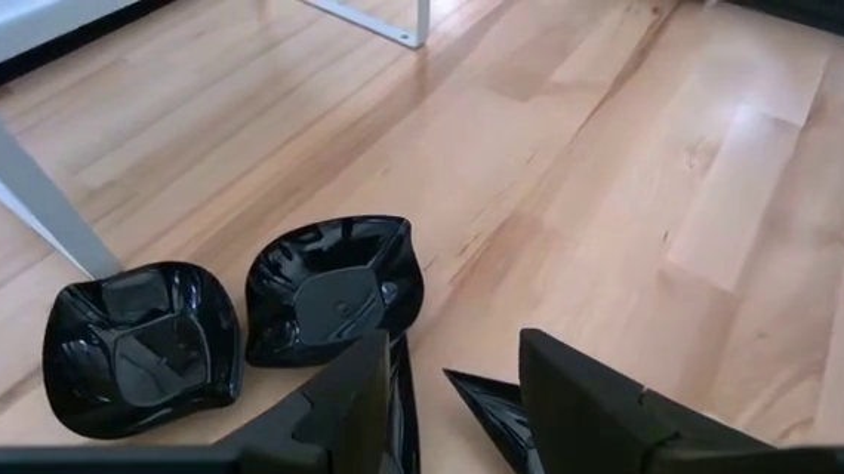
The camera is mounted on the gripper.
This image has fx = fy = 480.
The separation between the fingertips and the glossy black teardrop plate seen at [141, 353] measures 7.4 in.
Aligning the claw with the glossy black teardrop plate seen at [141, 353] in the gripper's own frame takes 5.6 in to the left and 2.4 in down.
